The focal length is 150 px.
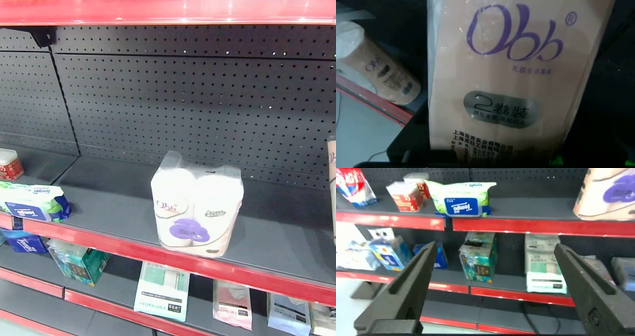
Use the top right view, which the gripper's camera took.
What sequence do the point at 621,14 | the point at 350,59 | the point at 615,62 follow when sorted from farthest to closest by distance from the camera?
the point at 615,62 → the point at 621,14 → the point at 350,59

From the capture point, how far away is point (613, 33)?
291 mm

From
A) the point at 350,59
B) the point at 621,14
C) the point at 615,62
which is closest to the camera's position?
the point at 350,59

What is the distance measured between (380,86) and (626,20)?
44.9 cm

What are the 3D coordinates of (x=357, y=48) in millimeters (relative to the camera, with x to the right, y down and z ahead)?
(-180, -50, 212)

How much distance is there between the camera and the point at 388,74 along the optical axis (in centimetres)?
27.3

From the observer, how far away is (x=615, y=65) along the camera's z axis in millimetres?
340

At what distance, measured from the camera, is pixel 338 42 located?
0.205 meters

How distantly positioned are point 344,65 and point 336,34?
41mm

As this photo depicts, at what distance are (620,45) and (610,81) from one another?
100 mm

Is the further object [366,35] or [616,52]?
[616,52]

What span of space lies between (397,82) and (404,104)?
0.256 ft

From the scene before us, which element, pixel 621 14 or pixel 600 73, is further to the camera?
pixel 600 73

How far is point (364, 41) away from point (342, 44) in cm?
2.4

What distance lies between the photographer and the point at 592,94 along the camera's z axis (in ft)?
1.200

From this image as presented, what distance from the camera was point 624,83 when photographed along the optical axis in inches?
14.01

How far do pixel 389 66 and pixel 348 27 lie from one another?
7.9cm

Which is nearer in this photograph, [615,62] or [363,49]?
[363,49]

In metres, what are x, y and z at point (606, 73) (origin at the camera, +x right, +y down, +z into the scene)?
(0.291, -0.023, 0.364)

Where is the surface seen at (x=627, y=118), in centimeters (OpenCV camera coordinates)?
(31.6, 7.8, 33.8)

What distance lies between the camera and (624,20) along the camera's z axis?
0.266m

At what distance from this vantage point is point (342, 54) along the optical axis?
204mm

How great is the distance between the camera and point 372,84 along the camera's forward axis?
0.260m
